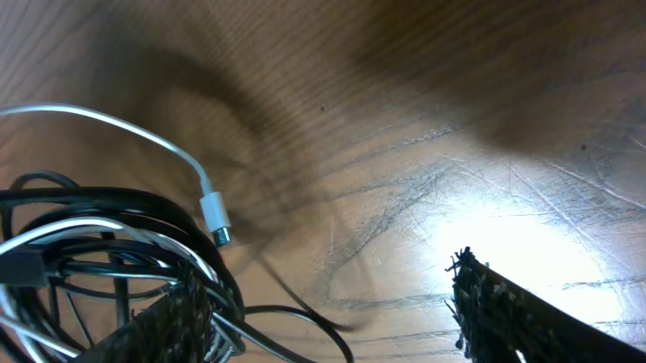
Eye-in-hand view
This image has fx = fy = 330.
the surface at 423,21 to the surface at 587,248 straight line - 11.0 centimetres
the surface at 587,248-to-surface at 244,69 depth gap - 5.0 centimetres
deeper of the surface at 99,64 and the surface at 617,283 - The surface at 99,64
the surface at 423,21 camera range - 13.0 centimetres
